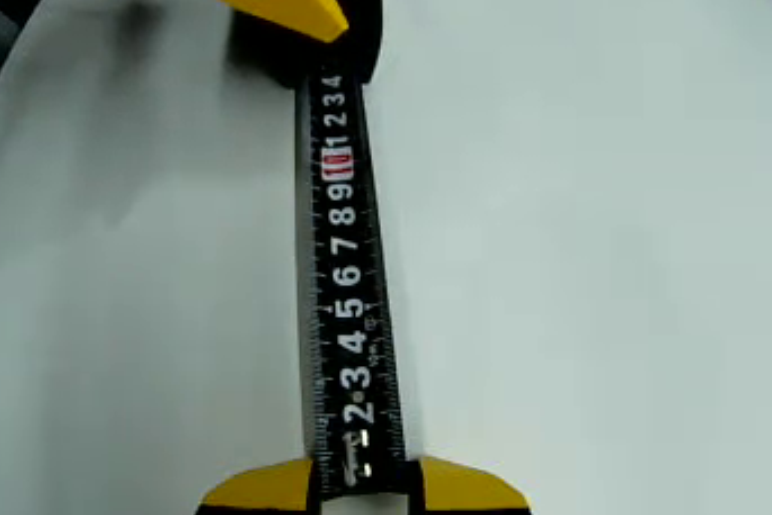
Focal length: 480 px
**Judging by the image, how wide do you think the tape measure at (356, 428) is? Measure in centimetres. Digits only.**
2.0

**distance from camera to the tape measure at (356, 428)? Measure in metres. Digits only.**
0.110

